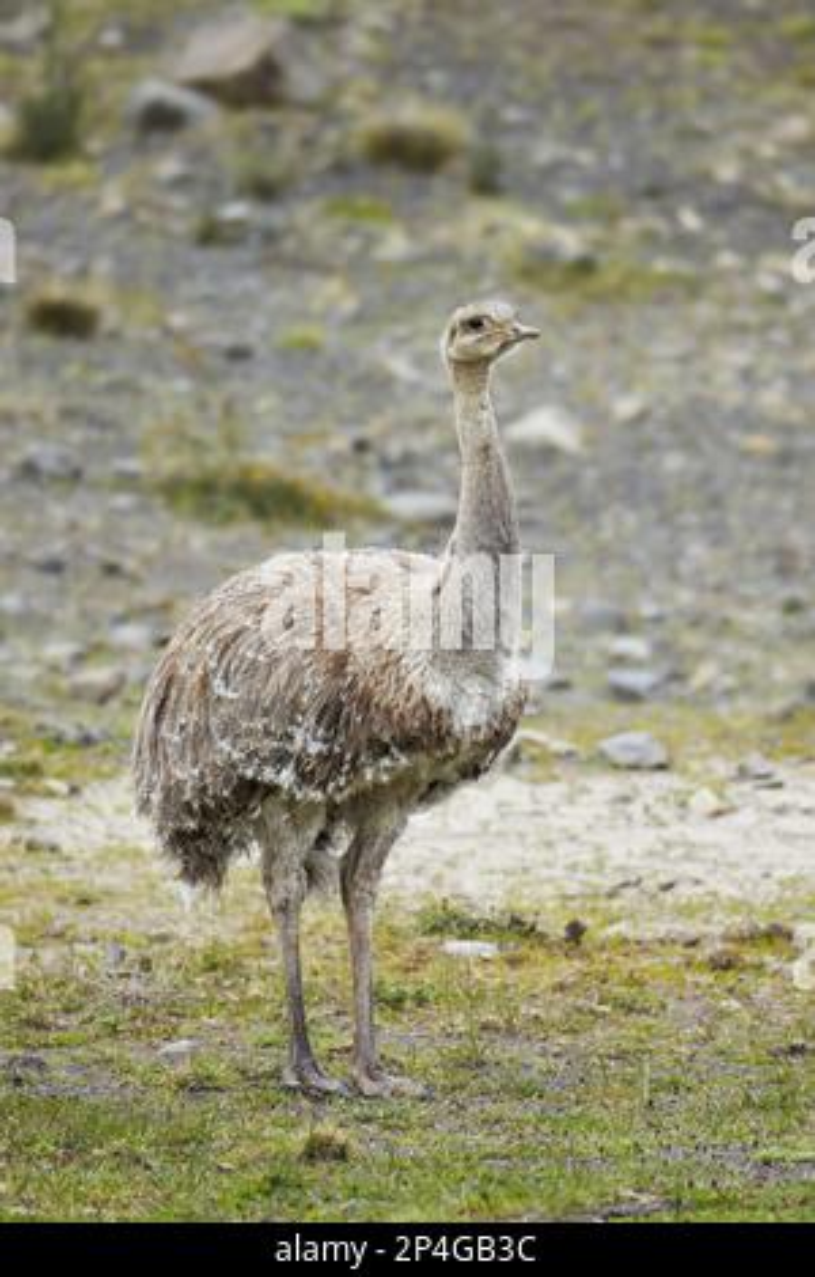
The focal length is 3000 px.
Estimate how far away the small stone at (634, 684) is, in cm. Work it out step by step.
Endpoints: (606, 684), (662, 685)
Actual size ≈ 32.6 cm
Size in the image = √((662 - 606)² + (685 - 684)²) = 56 px
Distance = focal length × actual size / size in the image = 3000 × 32.6 / 56 = 1746.4 cm
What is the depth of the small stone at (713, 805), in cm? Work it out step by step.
Endpoints: (688, 805), (732, 805)
Actual size ≈ 22.2 cm
Size in the image = 732 - 688 = 44 px
Distance = focal length × actual size / size in the image = 3000 × 22.2 / 44 = 1513.6 cm
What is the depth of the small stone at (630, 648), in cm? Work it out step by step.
Endpoints: (607, 649), (653, 651)
Actual size ≈ 27.6 cm
Size in the image = √((653 - 607)² + (651 - 649)²) = 46 px
Distance = focal length × actual size / size in the image = 3000 × 27.6 / 46 = 1800.0 cm
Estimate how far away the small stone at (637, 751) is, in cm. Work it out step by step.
Endpoints: (597, 751), (667, 751)
Actual size ≈ 36.9 cm
Size in the image = 667 - 597 = 70 px
Distance = focal length × actual size / size in the image = 3000 × 36.9 / 70 = 1581.4 cm
